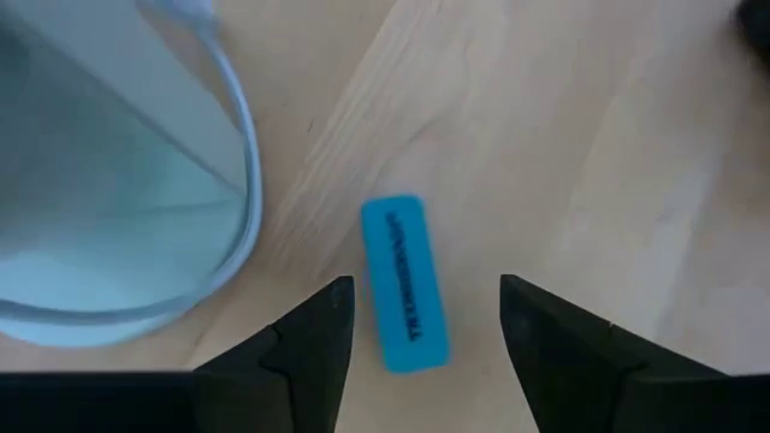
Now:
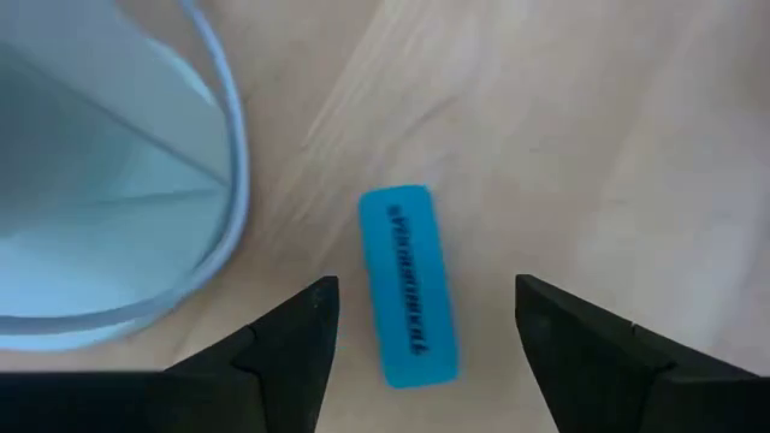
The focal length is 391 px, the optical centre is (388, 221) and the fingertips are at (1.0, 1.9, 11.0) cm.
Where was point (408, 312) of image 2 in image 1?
[405, 304]
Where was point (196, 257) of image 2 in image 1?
[217, 261]
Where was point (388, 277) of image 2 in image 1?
[386, 275]
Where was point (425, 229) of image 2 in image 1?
[417, 233]
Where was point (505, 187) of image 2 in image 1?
[486, 194]
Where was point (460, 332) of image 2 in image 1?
[449, 323]
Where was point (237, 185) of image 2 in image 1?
[252, 196]
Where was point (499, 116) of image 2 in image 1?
[481, 132]
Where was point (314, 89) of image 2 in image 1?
[317, 111]
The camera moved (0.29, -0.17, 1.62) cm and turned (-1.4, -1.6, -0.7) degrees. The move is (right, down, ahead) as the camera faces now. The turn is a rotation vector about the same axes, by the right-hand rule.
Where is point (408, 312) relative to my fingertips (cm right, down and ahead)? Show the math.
Match in image 1: (405, 304)
Lens distortion: small
Without the rotation = (405, 304) rotated by (1.4, 1.6, 0.7) degrees = (415, 294)
Shift in y = 294 - 312 = -18 px
Pixels from centre = 294 - 221 = 73 px
Depth = (focal length * move down - pixels from centre * move ahead) / shift = (391 * (-0.17) - 73 * 1.62) / (-18) = (-66.47 - 118.26) / (-18) = -184.73 / (-18) = 10.3 cm
Right of the camera = (x - centre x) * depth / focal length = (408 - 388) * 10.3 / 391 = 0.5 cm
Down from the camera = (y - centre y) * depth / focal length = (312 - 221) * 10.3 / 391 = 2.4 cm
Offset = (right, down, depth) - fingertips = (0.5, 2.4, 10.3) - (1.0, 1.9, 11.0) = (-0.5, 0.5, -0.7) cm
Between the fingers? yes
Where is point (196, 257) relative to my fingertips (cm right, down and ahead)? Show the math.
Match in image 1: (217, 261)
Lens distortion: small
Without the rotation = (217, 261) rotated by (1.4, 1.6, 0.7) degrees = (230, 249)
Shift in x = 230 - 196 = 34 px
Pixels from centre = 230 - 388 = -158 px
Depth = (focal length * move right - pixels from centre * move ahead) / shift = (391 * 0.29 - (-158) * 1.62) / 34 = (113.39 - (-255.96)) / 34 = 369.35 / 34 = 10.9 cm
Right of the camera = (x - centre x) * depth / focal length = (196 - 388) * 10.9 / 391 = -5.4 cm
Down from the camera = (y - centre y) * depth / focal length = (257 - 221) * 10.9 / 391 = 1.0 cm
Offset = (right, down, depth) - fingertips = (-5.4, 1.0, 10.9) - (1.0, 1.9, 11.0) = (-6.4, -0.9, -0.1) cm
Between the fingers? no
